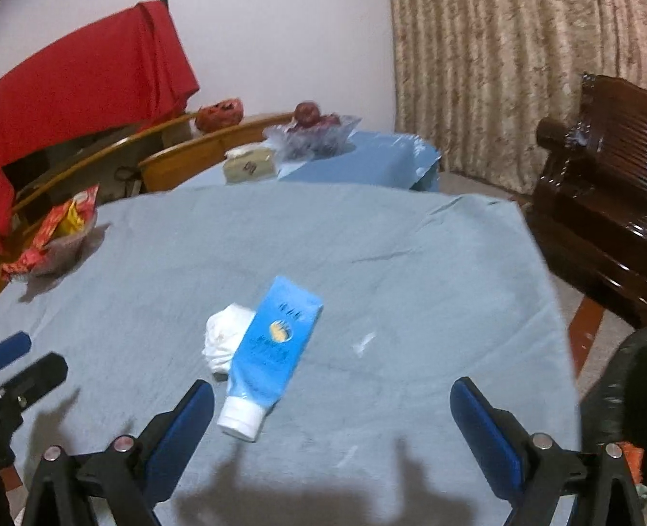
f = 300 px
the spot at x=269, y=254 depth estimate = 0.359 m.
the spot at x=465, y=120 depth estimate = 1.821 m.
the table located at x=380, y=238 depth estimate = 0.354 m.
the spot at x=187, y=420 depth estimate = 0.081 m.
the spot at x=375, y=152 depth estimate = 0.746 m.
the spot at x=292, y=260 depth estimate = 0.339 m.
